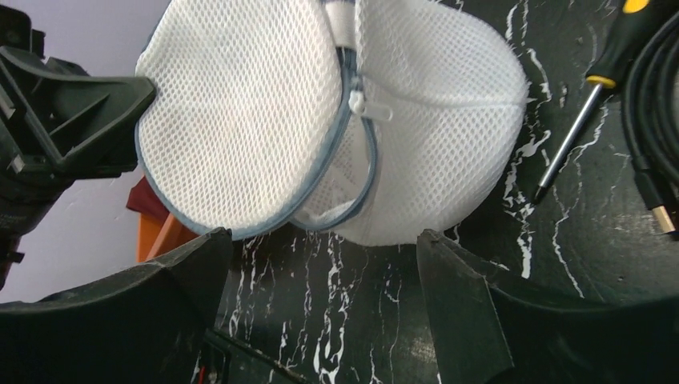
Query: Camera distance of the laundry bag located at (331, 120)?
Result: 164 mm
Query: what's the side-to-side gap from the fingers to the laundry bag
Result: 4 mm to the right
